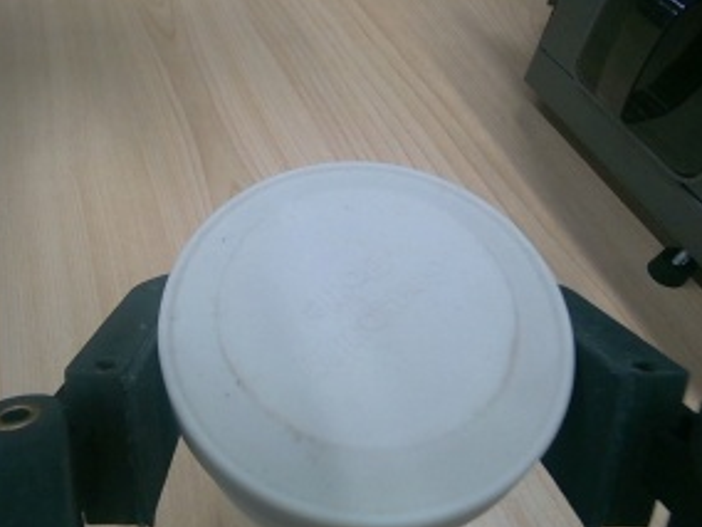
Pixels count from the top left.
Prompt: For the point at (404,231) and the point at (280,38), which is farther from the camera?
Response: point at (280,38)

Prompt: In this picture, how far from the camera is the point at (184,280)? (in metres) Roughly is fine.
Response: 0.08

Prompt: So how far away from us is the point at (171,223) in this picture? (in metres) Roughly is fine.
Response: 0.27

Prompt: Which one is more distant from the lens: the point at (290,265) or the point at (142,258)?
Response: point at (142,258)

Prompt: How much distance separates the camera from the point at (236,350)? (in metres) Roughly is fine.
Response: 0.07

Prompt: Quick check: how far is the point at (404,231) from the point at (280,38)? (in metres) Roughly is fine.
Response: 0.32

